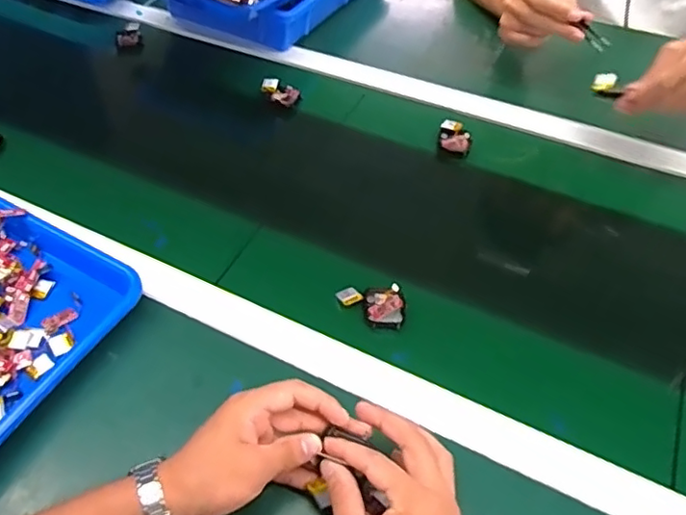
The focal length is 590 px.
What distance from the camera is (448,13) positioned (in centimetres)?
96.7

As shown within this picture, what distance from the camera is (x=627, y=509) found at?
18.18 inches

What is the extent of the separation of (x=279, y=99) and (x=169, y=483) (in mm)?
520

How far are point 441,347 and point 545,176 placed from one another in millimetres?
423

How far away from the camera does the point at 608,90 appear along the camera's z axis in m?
0.72

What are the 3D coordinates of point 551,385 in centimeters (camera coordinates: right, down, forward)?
(17.4, 10.9, 53.5)

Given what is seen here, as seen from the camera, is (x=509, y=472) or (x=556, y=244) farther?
(x=556, y=244)

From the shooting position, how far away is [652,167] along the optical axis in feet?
2.52

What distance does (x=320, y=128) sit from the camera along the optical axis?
0.76m

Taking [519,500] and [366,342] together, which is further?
[366,342]

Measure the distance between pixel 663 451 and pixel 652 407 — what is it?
42 millimetres

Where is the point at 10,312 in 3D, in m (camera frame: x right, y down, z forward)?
(-0.300, 0.049, 0.499)

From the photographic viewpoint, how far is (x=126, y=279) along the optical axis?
1.693 feet

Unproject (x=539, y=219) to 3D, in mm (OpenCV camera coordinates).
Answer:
(323, -63, 1062)

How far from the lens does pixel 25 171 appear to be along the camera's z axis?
2.225 feet

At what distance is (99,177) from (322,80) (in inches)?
12.56

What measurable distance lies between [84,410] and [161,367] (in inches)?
2.84

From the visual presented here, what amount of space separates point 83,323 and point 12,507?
158mm

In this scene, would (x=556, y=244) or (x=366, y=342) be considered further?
(x=556, y=244)

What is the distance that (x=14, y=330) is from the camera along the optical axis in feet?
1.60

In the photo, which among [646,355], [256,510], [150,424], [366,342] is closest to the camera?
[256,510]

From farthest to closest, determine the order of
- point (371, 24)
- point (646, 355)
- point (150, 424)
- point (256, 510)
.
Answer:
point (646, 355), point (371, 24), point (150, 424), point (256, 510)

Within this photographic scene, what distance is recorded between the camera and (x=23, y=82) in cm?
186.9
